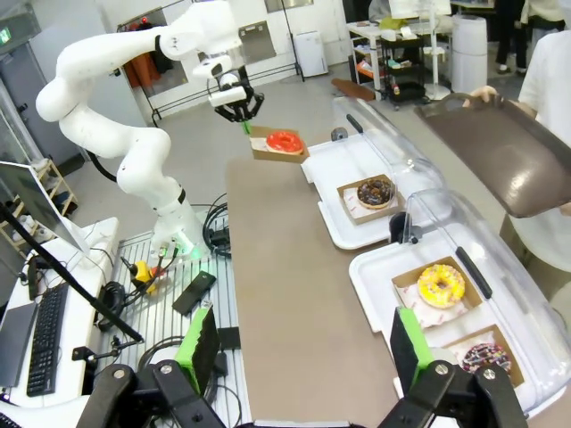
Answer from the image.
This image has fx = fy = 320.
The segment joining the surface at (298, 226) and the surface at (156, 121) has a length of 4.03 m.
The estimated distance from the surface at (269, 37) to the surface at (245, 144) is 1.88 m.
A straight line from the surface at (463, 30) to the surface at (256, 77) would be 2.74 m long.
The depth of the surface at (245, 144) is 2.98 m.
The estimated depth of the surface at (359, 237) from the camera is 0.73 m.
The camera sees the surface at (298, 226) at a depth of 0.83 m.
